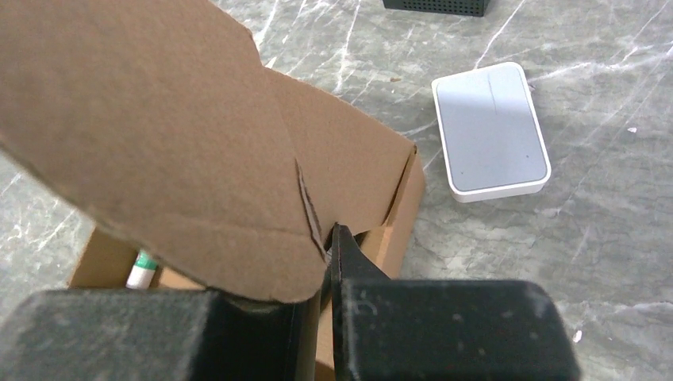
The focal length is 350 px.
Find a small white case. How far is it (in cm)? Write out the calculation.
Position in the image: (496, 159)
Opposite edges: (443, 145), (538, 123)
Size in pixels = sqrt((538 - 443)**2 + (145 - 123)**2) = 98 px
True size ~ 6.9 cm
Distance = focal length * true size / size in pixels = 350 * 6.9 / 98 = 24.6 cm
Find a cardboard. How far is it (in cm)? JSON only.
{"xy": [148, 125], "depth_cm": 5.3}
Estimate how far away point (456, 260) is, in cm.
26.1
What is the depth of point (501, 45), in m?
0.301
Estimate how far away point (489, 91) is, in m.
0.269
